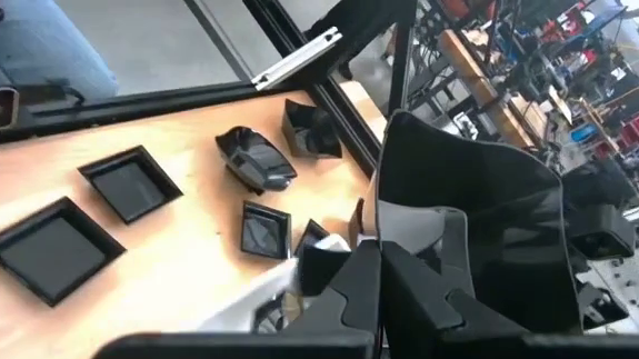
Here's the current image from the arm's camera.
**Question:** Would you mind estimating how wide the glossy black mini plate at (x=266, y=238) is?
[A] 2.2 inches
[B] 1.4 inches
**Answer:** A

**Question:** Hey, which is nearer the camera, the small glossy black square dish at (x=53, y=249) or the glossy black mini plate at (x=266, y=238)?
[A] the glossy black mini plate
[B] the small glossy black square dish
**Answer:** B

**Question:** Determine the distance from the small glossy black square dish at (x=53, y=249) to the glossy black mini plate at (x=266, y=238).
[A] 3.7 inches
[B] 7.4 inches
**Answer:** B

